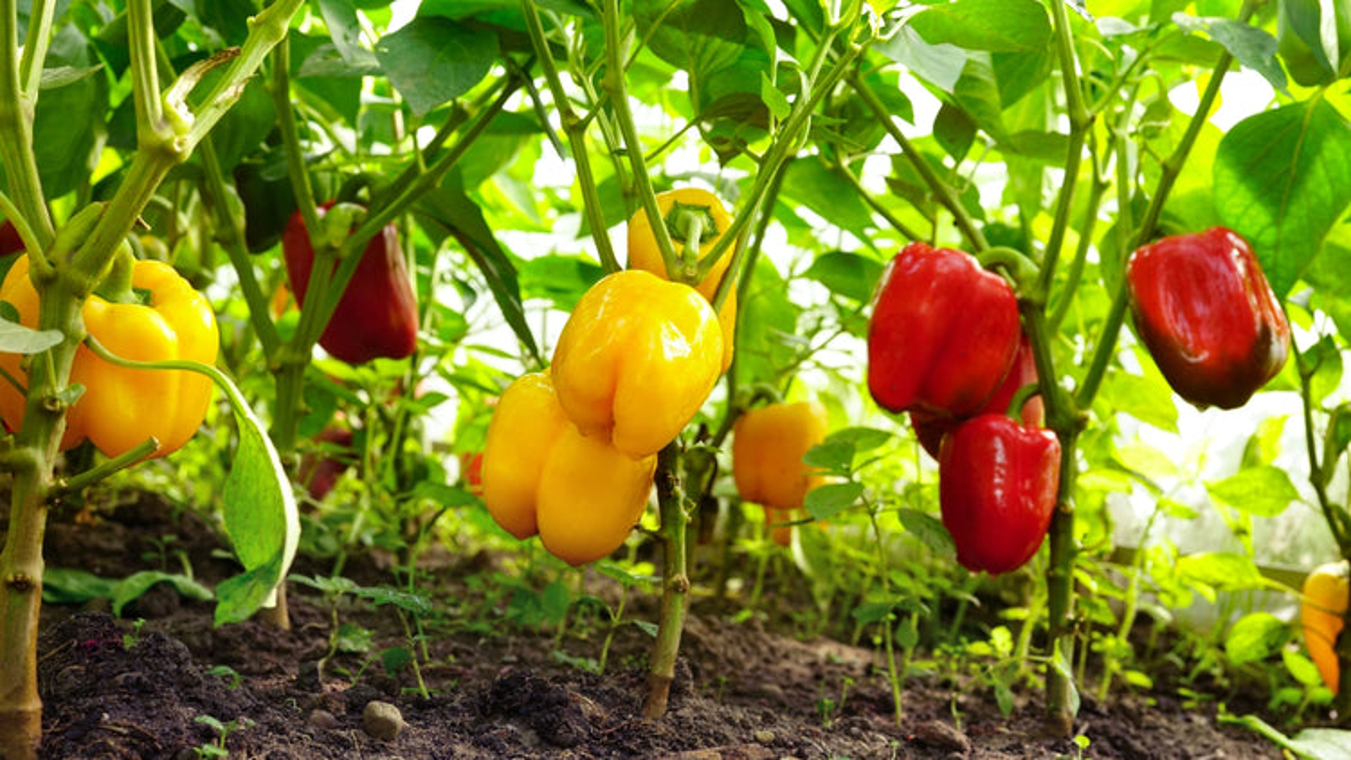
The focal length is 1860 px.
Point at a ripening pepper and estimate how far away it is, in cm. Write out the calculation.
Pixel: (559, 476)
Endpoints: (496, 409), (622, 542)
Size in the image = sqrt((622 - 496)^2 + (542 - 409)^2) = 183 px
Real size: about 9.4 cm
Depth = focal length * real size / size in the image = 1860 * 9.4 / 183 = 95.5 cm
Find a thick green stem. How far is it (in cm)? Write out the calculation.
Pixel: (669, 584)
Endpoints: (658, 717), (676, 443)
Size in the image = sqrt((676 - 658)^2 + (717 - 443)^2) = 275 px
Real size: about 14.1 cm
Depth = focal length * real size / size in the image = 1860 * 14.1 / 275 = 95.4 cm
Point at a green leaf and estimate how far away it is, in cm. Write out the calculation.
Pixel: (256, 521)
Endpoints: (236, 391), (251, 615)
Size in the image = sqrt((251 - 236)^2 + (615 - 391)^2) = 225 px
Real size: about 9.3 cm
Depth = focal length * real size / size in the image = 1860 * 9.3 / 225 = 76.9 cm
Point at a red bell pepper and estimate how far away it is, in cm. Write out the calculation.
Pixel: (1207, 316)
Endpoints: (1164, 238), (1251, 397)
Size in the image = sqrt((1251 - 1164)^2 + (397 - 238)^2) = 181 px
Real size: about 9.7 cm
Depth = focal length * real size / size in the image = 1860 * 9.7 / 181 = 99.7 cm
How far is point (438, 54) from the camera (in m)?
0.910
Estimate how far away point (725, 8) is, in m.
0.928
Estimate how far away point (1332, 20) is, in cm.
89.3
